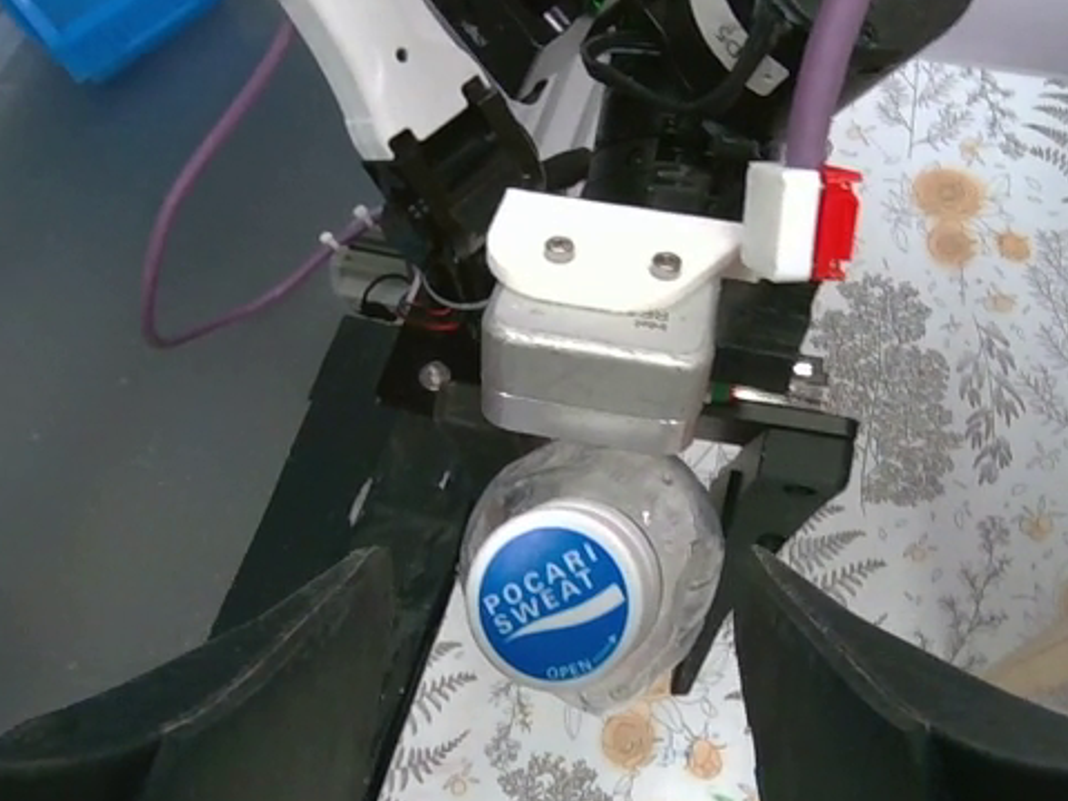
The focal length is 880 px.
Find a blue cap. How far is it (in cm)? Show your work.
Position in the image: (560, 585)
Endpoints: (491, 661), (630, 522)
Apparent size = sqrt((630 - 491)^2 + (661 - 522)^2) = 197 px
True size ≈ 3.2 cm
Distance = focal length * true size / apparent size = 880 * 3.2 / 197 = 14.3 cm
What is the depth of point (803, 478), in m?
0.21
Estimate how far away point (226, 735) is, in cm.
7.9
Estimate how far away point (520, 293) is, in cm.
15.8
